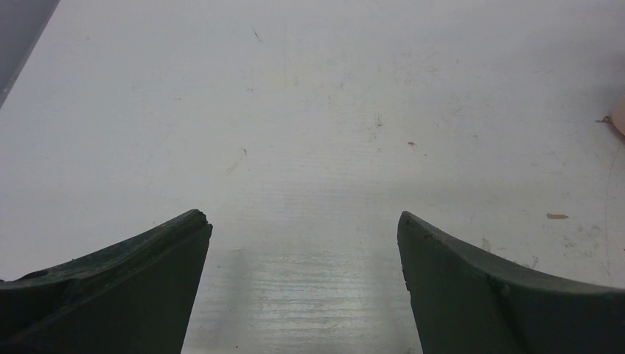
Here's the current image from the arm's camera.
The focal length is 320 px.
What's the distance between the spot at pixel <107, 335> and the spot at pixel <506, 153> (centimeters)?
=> I'd say 23.8 cm.
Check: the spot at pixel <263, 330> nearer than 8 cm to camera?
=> no
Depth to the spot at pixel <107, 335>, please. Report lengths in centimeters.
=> It's 7.3 cm away.
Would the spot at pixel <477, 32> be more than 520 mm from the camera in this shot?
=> no
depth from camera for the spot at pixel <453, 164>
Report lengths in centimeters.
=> 21.4 cm from the camera.
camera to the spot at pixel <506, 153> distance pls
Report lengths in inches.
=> It's 8.6 in away.
